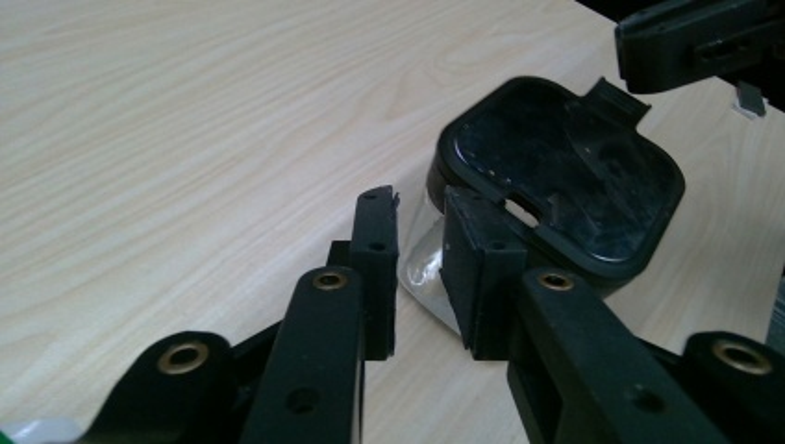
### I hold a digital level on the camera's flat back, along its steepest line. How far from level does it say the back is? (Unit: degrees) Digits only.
36

